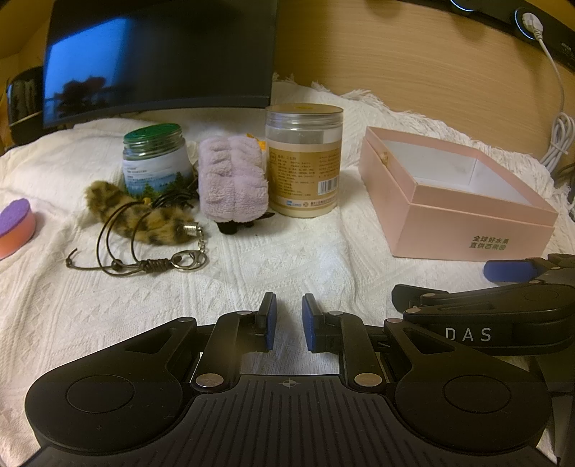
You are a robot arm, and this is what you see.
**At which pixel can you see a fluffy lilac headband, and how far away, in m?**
[232, 179], 0.202 metres

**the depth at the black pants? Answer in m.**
no black pants in view

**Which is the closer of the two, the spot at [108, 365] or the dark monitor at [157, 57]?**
the spot at [108, 365]

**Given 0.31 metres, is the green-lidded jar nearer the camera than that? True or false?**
true

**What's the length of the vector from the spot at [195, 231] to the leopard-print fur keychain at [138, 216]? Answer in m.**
approximately 0.058 metres

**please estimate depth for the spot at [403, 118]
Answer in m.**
approximately 0.388 metres

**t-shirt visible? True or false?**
false

